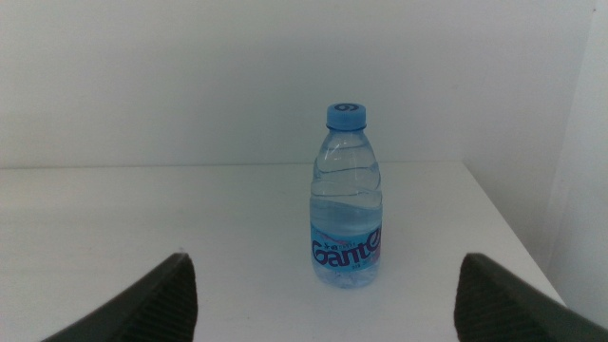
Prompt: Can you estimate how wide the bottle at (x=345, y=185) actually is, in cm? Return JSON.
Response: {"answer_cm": 6.1}

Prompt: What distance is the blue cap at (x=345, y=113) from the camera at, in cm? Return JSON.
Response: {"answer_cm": 33.7}

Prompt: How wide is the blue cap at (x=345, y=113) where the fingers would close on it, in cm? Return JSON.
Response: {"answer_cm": 3.0}

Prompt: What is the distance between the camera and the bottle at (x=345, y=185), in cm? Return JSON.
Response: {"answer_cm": 35.4}

